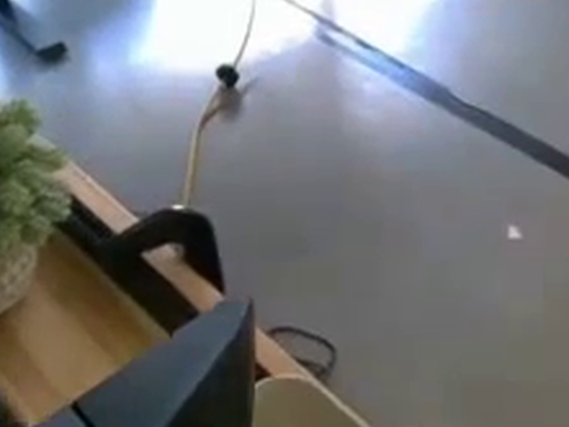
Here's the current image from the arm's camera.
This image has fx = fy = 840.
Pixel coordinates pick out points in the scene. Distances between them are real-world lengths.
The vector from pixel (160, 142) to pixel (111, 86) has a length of 0.32 m.
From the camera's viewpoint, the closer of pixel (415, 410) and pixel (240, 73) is pixel (415, 410).
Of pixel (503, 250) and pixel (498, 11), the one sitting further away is pixel (498, 11).
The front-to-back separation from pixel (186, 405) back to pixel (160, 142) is 2.08 m.
